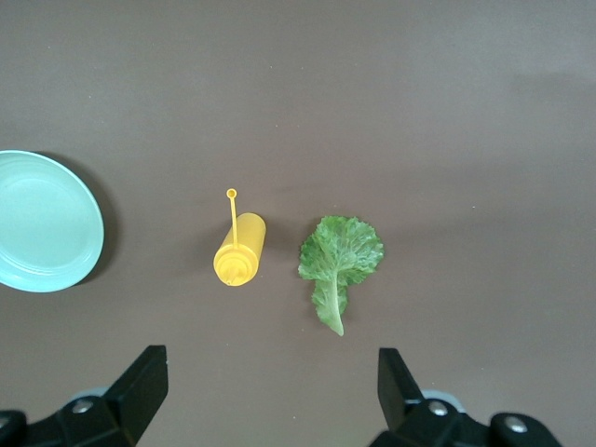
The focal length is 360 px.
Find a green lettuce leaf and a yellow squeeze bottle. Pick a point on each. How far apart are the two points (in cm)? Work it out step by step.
Green lettuce leaf: pixel (339, 256), depth ≈ 51.2 cm
Yellow squeeze bottle: pixel (239, 251), depth ≈ 37.3 cm
Offset in the image plane ≈ 11.9 cm
Depth offset = 51.2 − 37.3 = 13.9 cm
Total distance = √(offset in the image plane² + depth offset²) = √(11.9² + 13.9²) = 18.3 cm
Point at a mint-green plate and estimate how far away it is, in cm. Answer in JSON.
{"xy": [42, 223], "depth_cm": 50.2}
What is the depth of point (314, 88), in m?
0.467
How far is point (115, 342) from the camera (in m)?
0.562
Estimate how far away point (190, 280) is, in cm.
53.6
